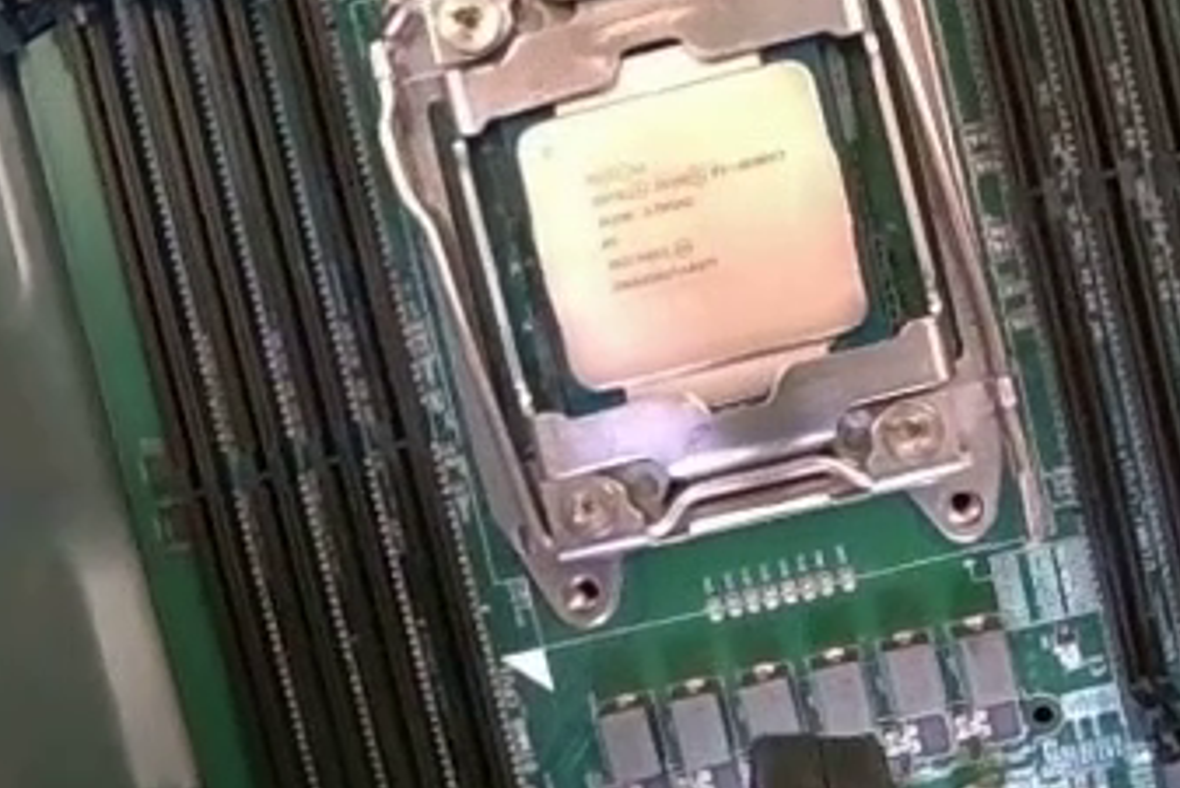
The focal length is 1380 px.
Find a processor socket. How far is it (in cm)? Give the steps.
Position in the image: (677, 145)
Edges: (434, 287), (959, 166)
Apparent span = √((959 - 434)² + (287 - 166)²) = 539 px
True span ≈ 7.5 cm
Distance = focal length × true span / apparent span = 1380 × 7.5 / 539 = 19.2 cm
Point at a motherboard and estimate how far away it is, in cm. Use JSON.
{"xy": [985, 155], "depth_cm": 19.1}
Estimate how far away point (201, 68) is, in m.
0.197
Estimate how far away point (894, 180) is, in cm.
19.0
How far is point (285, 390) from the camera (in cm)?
20.0
